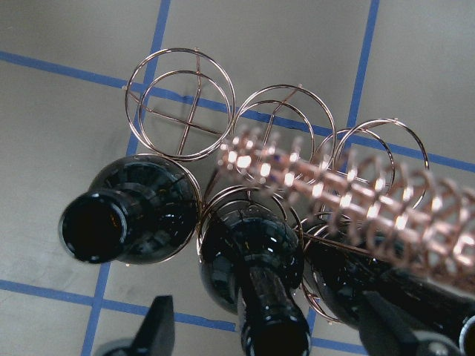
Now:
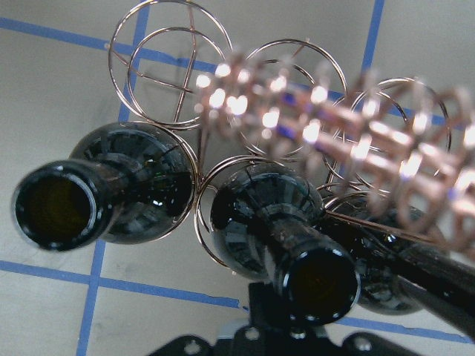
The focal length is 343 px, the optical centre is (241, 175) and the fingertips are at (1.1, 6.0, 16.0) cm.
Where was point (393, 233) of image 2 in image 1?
[374, 256]
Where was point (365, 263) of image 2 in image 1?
[350, 285]
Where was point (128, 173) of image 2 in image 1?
[143, 200]
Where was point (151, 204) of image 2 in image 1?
[162, 228]
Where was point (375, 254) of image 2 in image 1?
[359, 276]
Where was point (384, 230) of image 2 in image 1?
[366, 254]
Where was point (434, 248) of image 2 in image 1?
[410, 272]
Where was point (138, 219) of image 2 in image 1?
[149, 242]
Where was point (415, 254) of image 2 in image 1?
[392, 277]
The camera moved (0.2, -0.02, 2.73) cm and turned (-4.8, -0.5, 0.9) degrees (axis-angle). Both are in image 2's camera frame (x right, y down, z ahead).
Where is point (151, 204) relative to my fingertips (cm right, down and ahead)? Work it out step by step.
Same point in image 1: (162, 228)
Lens distortion: small
Corrected for the turn = (162, 228) rotated by (4.8, 0.5, -0.9) degrees = (166, 200)
Shift in x = 166 - 151 = 15 px
Pixels from centre = 166 - 241 = -75 px
Depth = (focal length × move right - pixels from centre × move ahead) / shift = (343 × 0.2 - (-75) × 2.73) / 15 = (68.6 - (-204.75)) / 15 = 273.35 / 15 = 18.2 cm
Right of the camera = (x - centre x) × depth / focal length = (151 - 241) × 18.2 / 343 = -4.8 cm
Down from the camera = (y - centre y) × depth / focal length = (204 - 175) × 18.2 / 343 = 1.5 cm
Offset = (right, down, depth) - fingertips = (-4.8, 1.5, 18.2) - (1.1, 6.0, 16.0) = (-5.9, -4.5, 2.2) cm
If I closed now, would that point be between the fingertips? no
